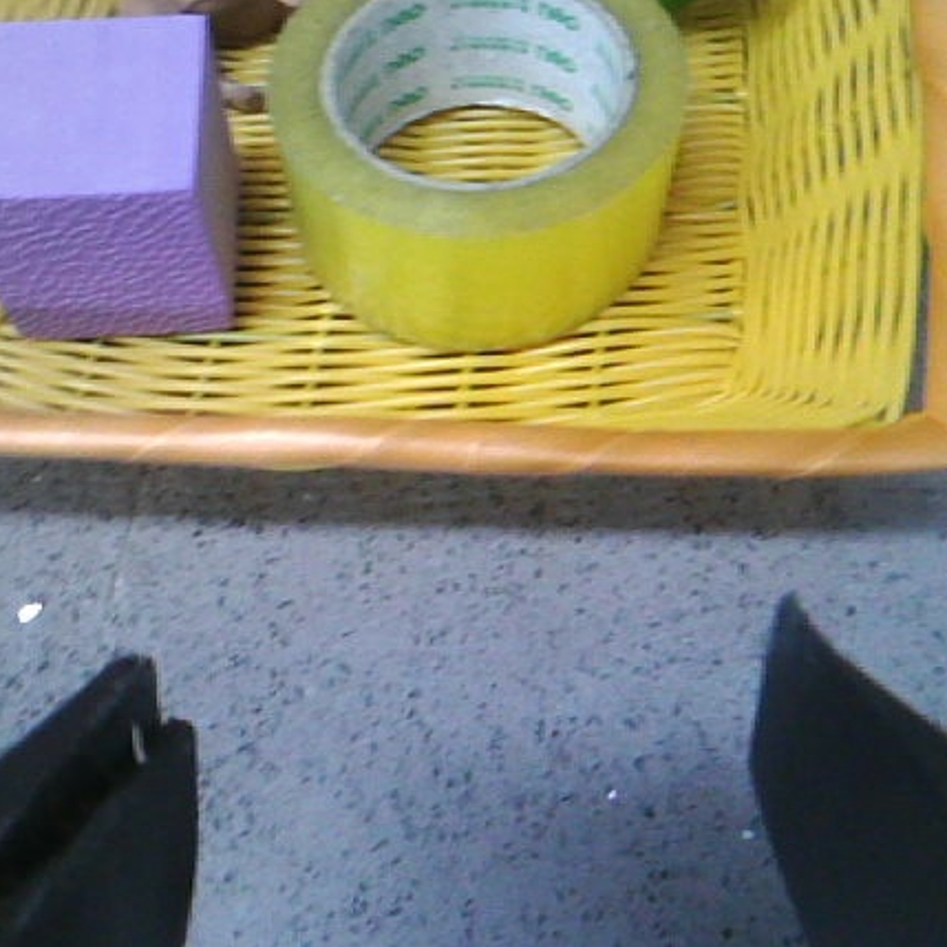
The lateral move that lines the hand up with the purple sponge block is 3.5 inches to the left.
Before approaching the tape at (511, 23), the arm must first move 0.6 inches to the right and 2.8 inches up.
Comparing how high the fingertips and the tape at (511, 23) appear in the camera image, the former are lower.
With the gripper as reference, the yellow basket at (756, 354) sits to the right.
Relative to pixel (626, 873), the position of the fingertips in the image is higher.
